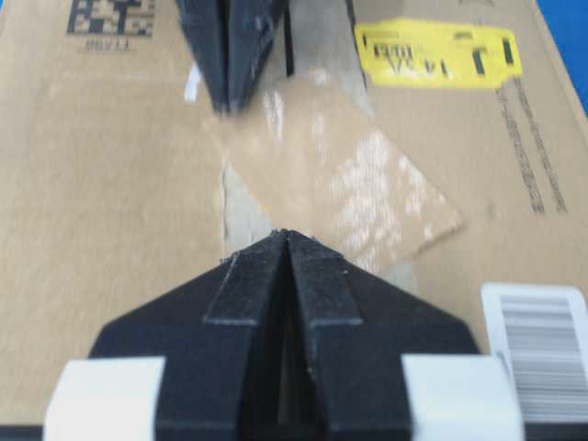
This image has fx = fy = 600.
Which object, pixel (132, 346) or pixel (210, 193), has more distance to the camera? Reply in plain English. Farther: pixel (210, 193)
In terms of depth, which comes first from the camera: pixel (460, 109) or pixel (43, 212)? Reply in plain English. Pixel (43, 212), I think.
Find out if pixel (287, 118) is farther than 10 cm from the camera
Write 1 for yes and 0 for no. 1
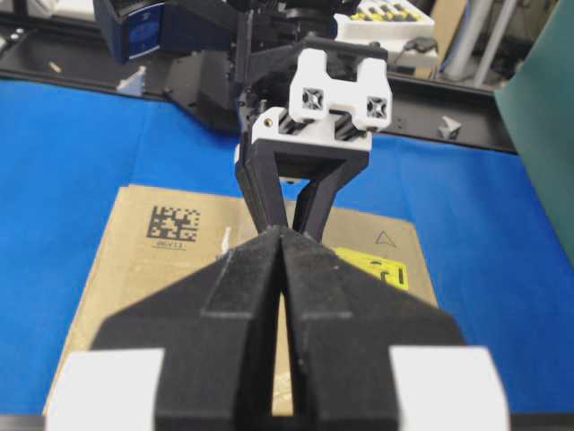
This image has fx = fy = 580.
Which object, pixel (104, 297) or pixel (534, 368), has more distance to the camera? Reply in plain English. Farther: pixel (534, 368)
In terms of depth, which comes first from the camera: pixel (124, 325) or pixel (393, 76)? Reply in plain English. Pixel (124, 325), I think.
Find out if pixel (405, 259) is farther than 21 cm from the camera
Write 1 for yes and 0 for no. 1
